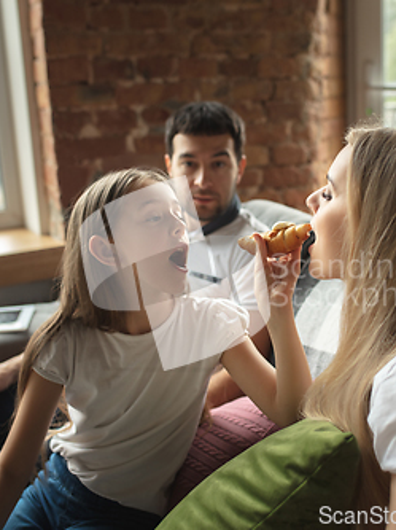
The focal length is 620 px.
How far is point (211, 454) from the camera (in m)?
1.097
